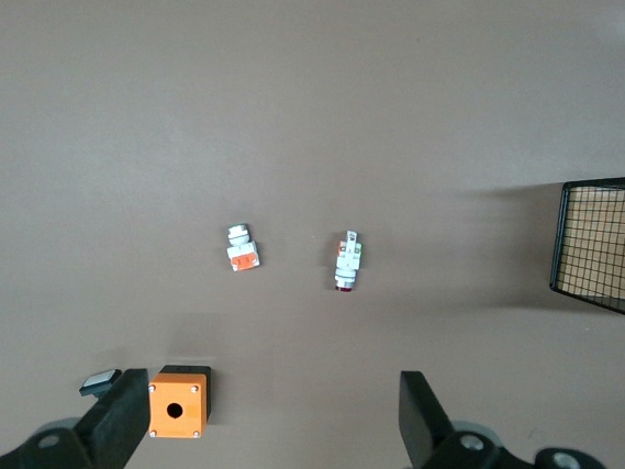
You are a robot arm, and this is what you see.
Q1. depth of the spot at (103, 118)
[inches]
A1. 23.5 in

Q2. So how far away from us is the spot at (74, 361) in this picture? [inches]
A2. 24.5 in

Q3. What distance is the spot at (363, 440) from the camera at? [inches]
A3. 25.3 in

Q4. Say the depth of the spot at (488, 371). [inches]
A4. 25.1 in

Q5. Q: distance between the spot at (417, 17) and the spot at (74, 361)? [inches]
A5. 27.8 in

